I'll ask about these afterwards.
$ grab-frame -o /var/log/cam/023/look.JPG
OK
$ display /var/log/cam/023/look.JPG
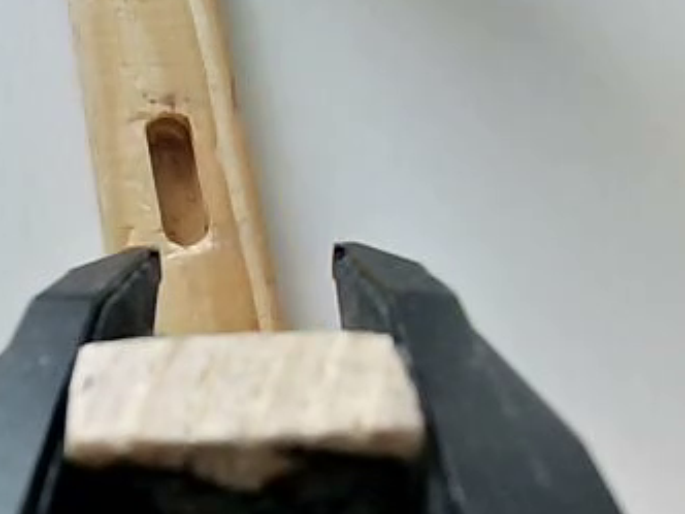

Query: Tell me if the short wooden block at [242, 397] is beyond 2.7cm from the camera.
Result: Yes
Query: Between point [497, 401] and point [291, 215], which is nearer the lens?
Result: Looking at point [291, 215] and point [497, 401], what sits nearer the lens is point [497, 401].
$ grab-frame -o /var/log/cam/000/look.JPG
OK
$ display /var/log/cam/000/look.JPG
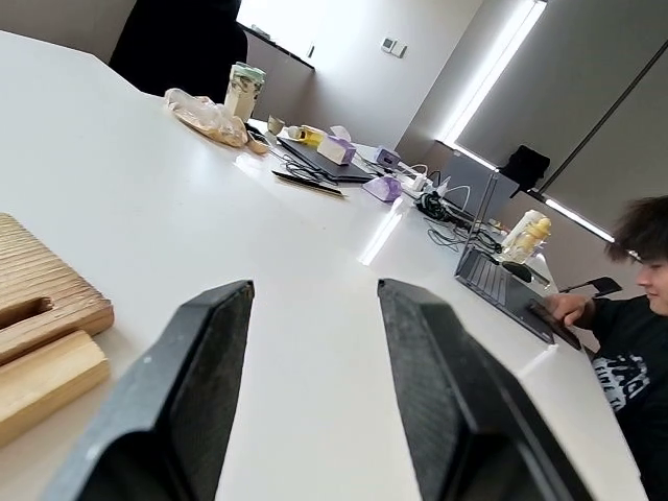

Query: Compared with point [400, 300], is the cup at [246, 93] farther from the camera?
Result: Yes
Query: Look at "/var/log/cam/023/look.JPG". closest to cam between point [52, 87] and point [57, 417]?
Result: Comparing point [52, 87] with point [57, 417], the nearer to the camera is point [57, 417].
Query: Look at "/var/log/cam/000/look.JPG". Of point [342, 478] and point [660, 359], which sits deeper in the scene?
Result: Comparing point [342, 478] with point [660, 359], the object at greater depth is point [660, 359].
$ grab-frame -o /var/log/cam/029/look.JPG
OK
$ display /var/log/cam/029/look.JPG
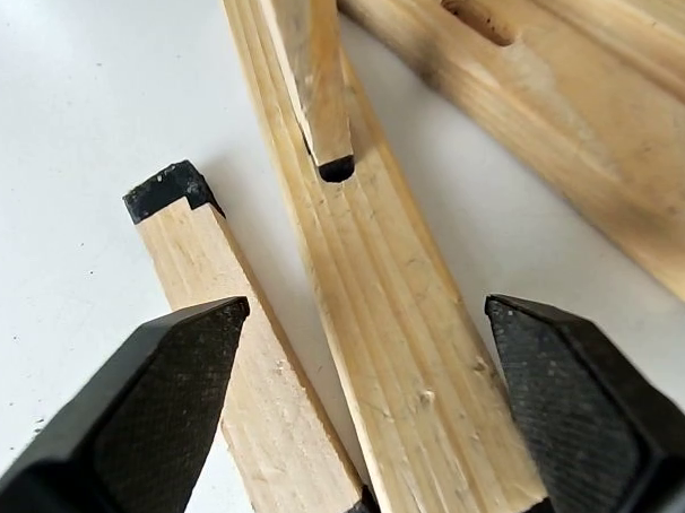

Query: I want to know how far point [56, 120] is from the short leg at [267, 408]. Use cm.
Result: The short leg at [267, 408] lies at a distance from point [56, 120] of about 16.7cm.
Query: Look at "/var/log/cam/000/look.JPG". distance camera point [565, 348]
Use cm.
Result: Relative to the camera, point [565, 348] sits at a depth of 66.0cm.
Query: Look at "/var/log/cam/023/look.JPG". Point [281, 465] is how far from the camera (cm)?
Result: The camera sees point [281, 465] at a depth of 5.8cm.
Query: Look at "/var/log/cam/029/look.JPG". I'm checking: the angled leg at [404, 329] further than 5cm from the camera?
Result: Yes
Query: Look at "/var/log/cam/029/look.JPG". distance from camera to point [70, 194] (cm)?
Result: From where the picture was taken, point [70, 194] is about 14.9cm away.
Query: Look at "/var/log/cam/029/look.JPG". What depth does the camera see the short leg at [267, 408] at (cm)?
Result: In camera coordinates, the short leg at [267, 408] has a depth of 10.0cm.
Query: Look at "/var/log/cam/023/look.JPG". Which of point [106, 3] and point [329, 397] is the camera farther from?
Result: Of point [106, 3] and point [329, 397], the more remote from the camera is point [106, 3].
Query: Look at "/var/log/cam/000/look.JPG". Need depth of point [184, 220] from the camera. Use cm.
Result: The distance from the camera to point [184, 220] is 40.3cm.
